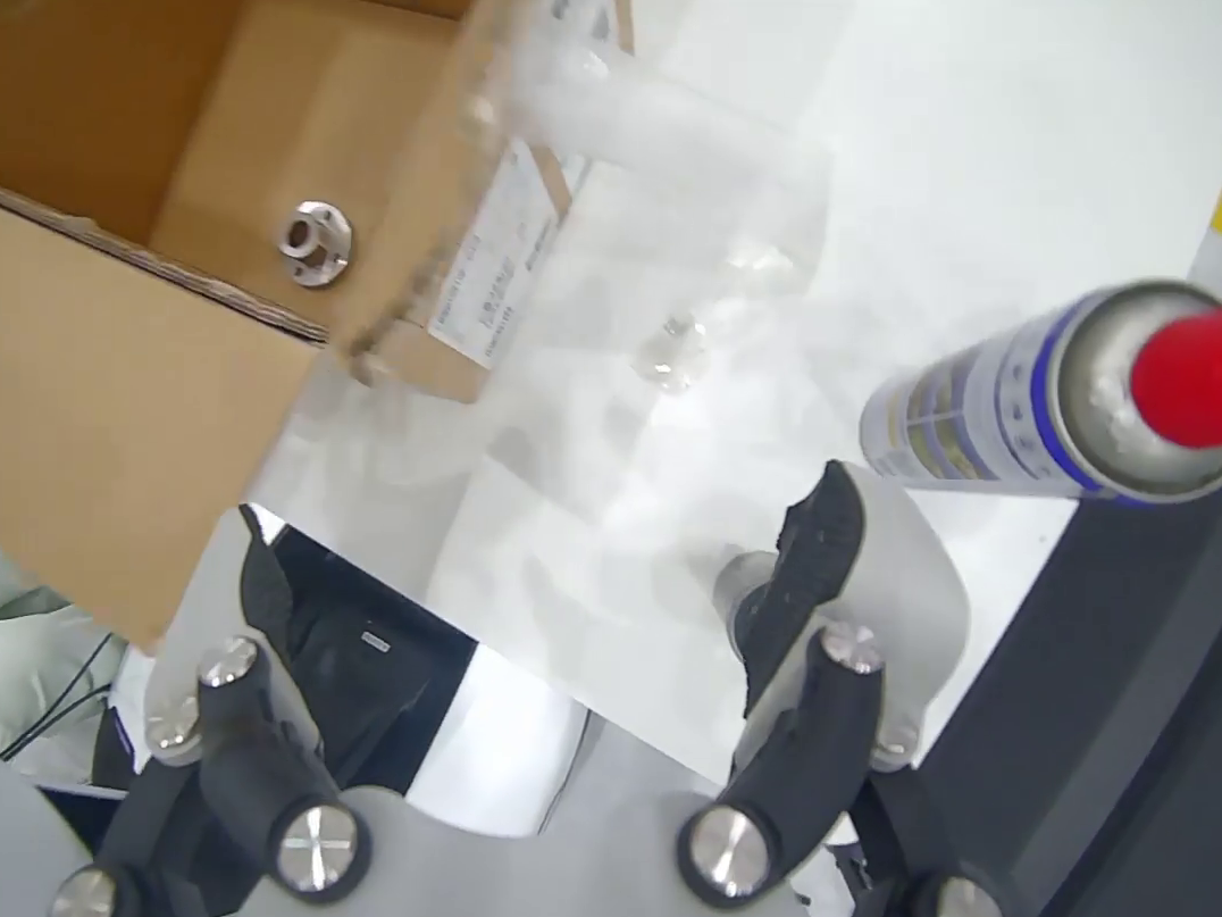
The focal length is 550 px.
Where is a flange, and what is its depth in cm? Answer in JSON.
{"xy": [316, 238], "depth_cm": 34.5}
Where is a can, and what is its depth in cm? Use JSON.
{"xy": [1043, 396], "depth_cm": 15.0}
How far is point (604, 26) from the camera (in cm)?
26.7
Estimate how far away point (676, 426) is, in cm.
32.4
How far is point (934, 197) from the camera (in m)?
0.288
